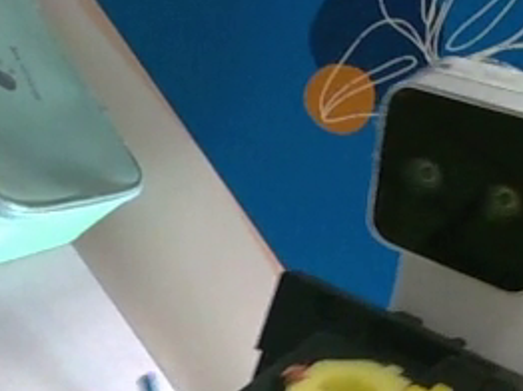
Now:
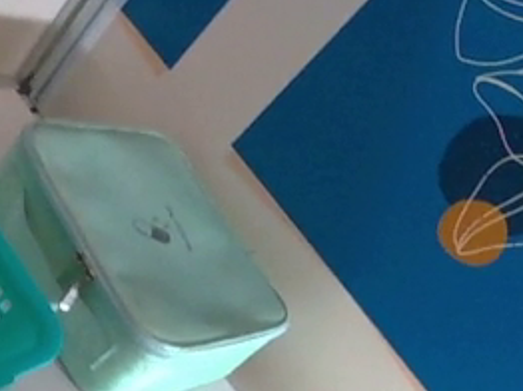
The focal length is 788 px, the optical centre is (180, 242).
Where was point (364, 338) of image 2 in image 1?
[219, 205]
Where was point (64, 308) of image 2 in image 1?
out of view
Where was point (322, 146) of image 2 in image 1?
out of view
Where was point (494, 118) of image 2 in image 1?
out of view
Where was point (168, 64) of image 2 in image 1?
out of view
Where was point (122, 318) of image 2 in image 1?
out of view
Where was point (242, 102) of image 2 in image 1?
out of view
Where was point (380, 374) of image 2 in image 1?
[232, 242]
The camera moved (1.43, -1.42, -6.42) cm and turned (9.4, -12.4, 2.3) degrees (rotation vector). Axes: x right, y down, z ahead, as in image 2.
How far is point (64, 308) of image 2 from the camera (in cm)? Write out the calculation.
Same point in image 1: out of view, so can't triangulate
Depth ≈ 62.5 cm
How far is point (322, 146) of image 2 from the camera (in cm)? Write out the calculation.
Same point in image 1: out of view, so can't triangulate
Depth ≈ 78.0 cm
